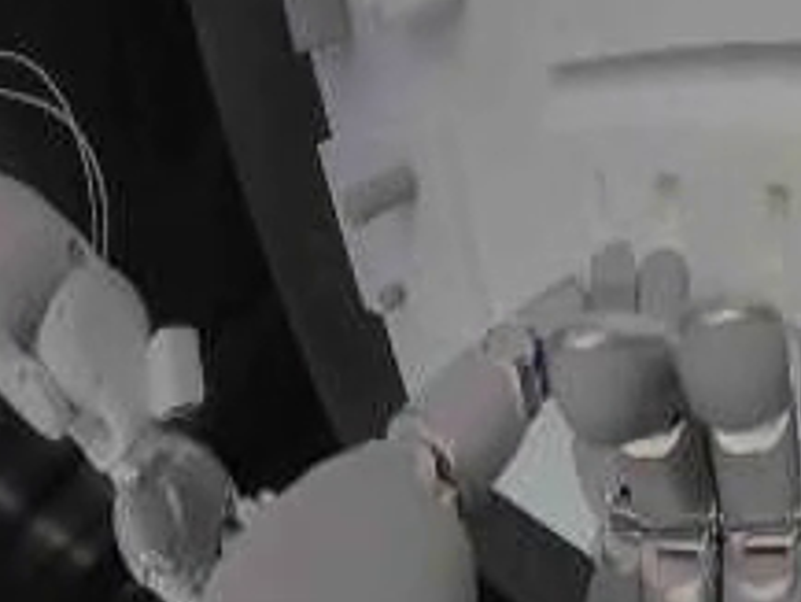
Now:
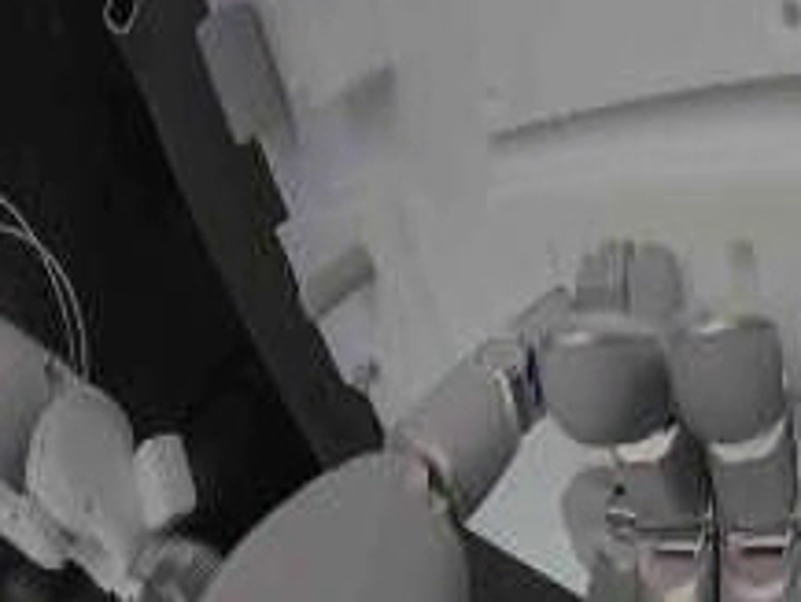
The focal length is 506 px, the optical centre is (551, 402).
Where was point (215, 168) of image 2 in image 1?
[256, 81]
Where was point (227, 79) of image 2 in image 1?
out of view
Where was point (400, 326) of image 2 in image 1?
[434, 250]
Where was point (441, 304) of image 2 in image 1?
[478, 230]
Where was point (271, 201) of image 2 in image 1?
[317, 115]
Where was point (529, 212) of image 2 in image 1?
[581, 143]
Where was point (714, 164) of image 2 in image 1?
[758, 115]
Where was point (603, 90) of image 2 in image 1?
[666, 36]
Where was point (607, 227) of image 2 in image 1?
[654, 162]
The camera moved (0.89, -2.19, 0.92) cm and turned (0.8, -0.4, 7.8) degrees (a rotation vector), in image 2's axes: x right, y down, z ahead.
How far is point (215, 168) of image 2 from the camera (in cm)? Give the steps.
Same point in image 1: (256, 81)
Lens distortion: too large to triangulate
Estimated depth ~ 37.1 cm
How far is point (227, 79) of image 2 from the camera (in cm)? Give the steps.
Same point in image 1: out of view, so can't triangulate
Estimated depth ~ 20.5 cm
